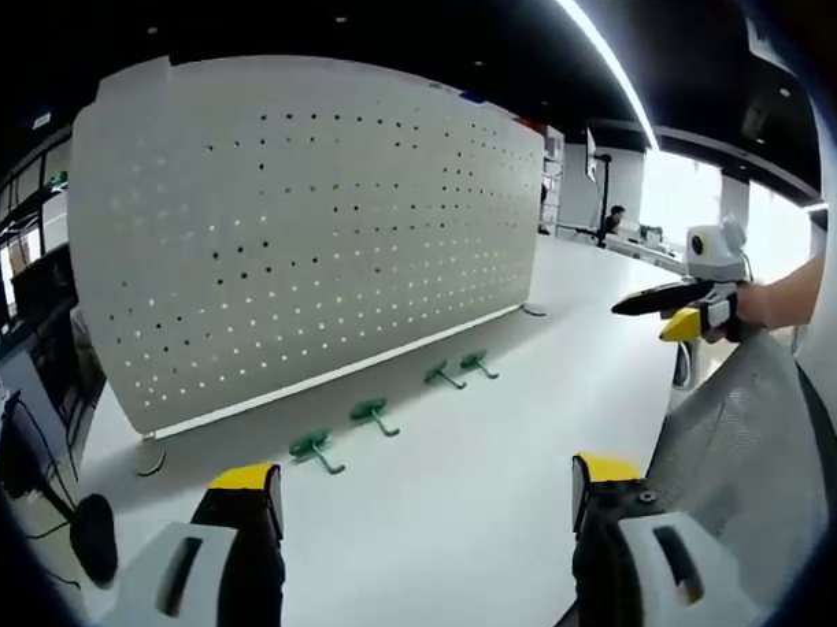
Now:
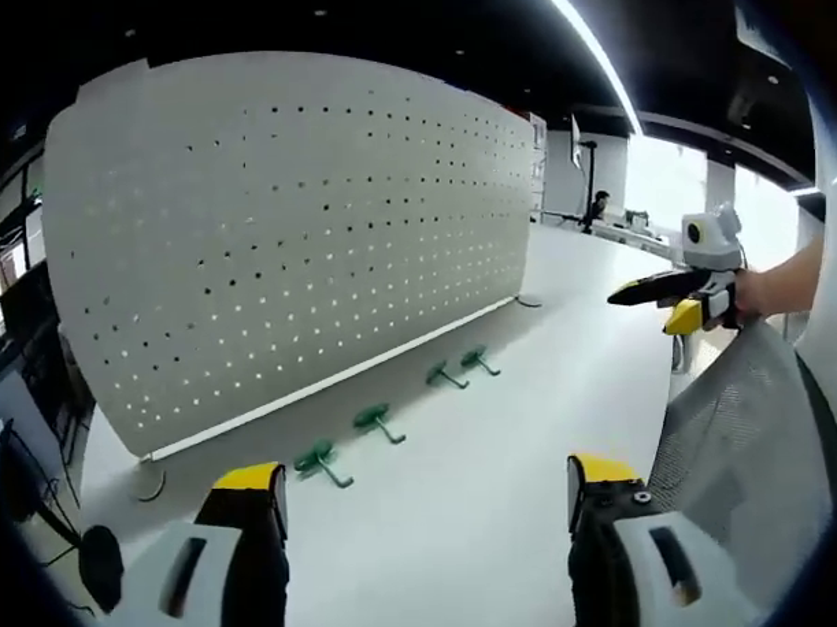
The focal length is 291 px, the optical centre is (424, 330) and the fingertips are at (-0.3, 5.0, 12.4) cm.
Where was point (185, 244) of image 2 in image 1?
[200, 238]
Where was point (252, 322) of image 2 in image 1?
[260, 313]
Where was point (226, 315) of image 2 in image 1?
[236, 305]
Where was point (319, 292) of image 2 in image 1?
[325, 289]
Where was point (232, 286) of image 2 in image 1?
[243, 279]
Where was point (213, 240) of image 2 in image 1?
[226, 235]
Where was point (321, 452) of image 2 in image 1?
[316, 440]
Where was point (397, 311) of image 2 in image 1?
[401, 312]
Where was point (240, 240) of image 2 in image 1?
[253, 236]
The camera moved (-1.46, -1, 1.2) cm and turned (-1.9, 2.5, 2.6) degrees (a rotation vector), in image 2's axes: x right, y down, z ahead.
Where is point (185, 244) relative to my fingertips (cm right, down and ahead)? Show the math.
Same point in image 1: (200, 238)
Lens distortion: too large to triangulate
Depth by eye ≈ 17.4 cm
Right of the camera ≈ -20.1 cm
Down from the camera ≈ -7.2 cm
From the fingertips = (right, down, depth) - fingertips = (-20.1, -7.2, 17.4) - (-0.3, 5.0, 12.4) = (-19.8, -12.2, 5.0) cm
Would closing now pinch that exact spot? no
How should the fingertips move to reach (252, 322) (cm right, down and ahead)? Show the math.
Same point in image 1: (260, 313)
Lens distortion: large, but it has little effect on this depth
Without the rotation = (260, 313) rotated by (1.9, -2.5, -2.6) degrees = (242, 311)
Disparity in y = 311 - 322 = -11 px
Pixels from centre = 311 - 330 = -19 px
Depth = (focal length * move down - pixels from centre * move ahead) / disparity = (291 * (-1) - (-19) * 1.2) / (-11) = (-291 - (-22.8)) / (-11) = -268.2 / (-11) = 24.4 cm
Right of the camera ≈ -16.5 cm
Down from the camera ≈ -0.8 cm
From the fingertips = (right, down, depth) - fingertips = (-16.5, -0.8, 24.4) - (-0.3, 5.0, 12.4) = (-16.2, -5.8, 12.0) cm
Would closing now pinch that exact spot? no
